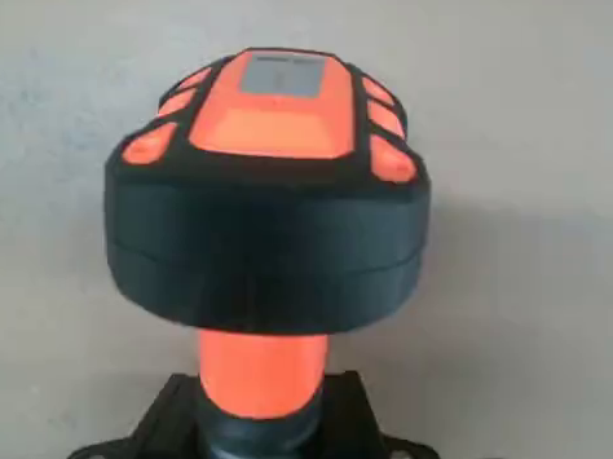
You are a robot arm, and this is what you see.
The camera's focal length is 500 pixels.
Which lies at the greater depth: the surface at (462, 423) or the surface at (126, 457)? The more distant is the surface at (462, 423).
Report the depth value at the surface at (577, 57). 6.9in from the camera.
How much distance lies between the surface at (34, 176) and the surface at (572, 427), point to point? ~8.8in
How far does the camera sit from the surface at (572, 427)? Roughly 7.6in.
How far away does the surface at (462, 211) sit from the point where this was shot? Depth: 7.2in.
Is the gap between the camera and the surface at (512, 198) smaller than 10in? True or false? True
Give the 3D distance separating the surface at (462, 423) and the surface at (577, 57). That's roughly 5.5in.
